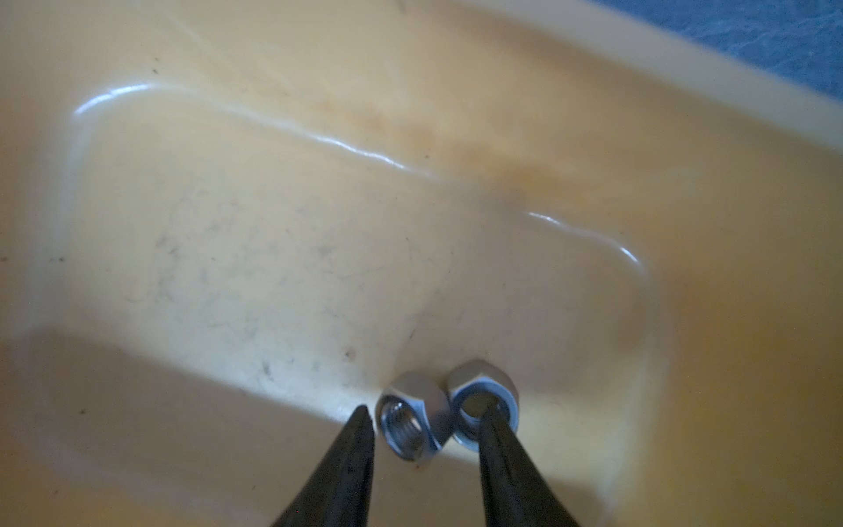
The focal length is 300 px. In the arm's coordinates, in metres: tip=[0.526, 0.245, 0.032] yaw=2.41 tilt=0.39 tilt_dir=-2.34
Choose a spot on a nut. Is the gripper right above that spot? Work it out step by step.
Nut: at (481, 387)
Where the gripper would land: (424, 425)
Offset right in the image ≈ 0.019 m
Offset up in the image ≈ 0.009 m
Image right, in the arm's axes = (cos(yaw), sin(yaw)) = (cos(2.41), sin(2.41)) = (-0.744, 0.668)
Image up, in the arm's axes = (-sin(yaw), cos(yaw)) = (-0.668, -0.744)
Move = offset right * image right + offset up * image up = 0.019 * (-0.744, 0.668) + 0.009 * (-0.668, -0.744) = (-0.020, 0.006) m
Target = tip + move = (0.526, 0.245) + (-0.020, 0.006) = (0.506, 0.251) m
Length of the move = sqrt((-0.020)^2 + 0.006^2) = 0.021 m
Lined up (within 0.02 m)? 0.021 >= 0.02, so no
